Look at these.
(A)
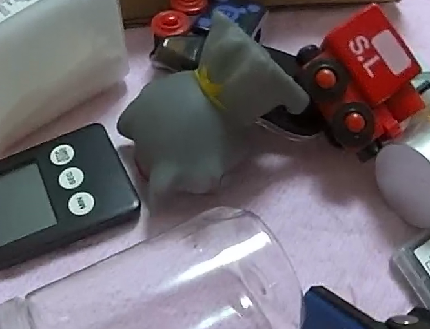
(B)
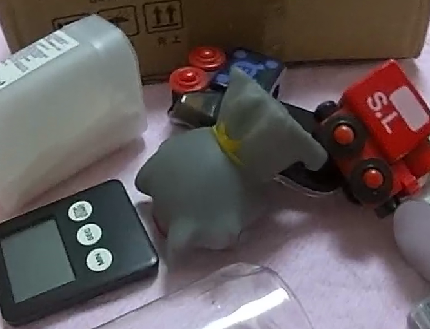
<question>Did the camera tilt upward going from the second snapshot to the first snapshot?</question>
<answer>No.</answer>
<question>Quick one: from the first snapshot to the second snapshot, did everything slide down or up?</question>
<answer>Down.</answer>
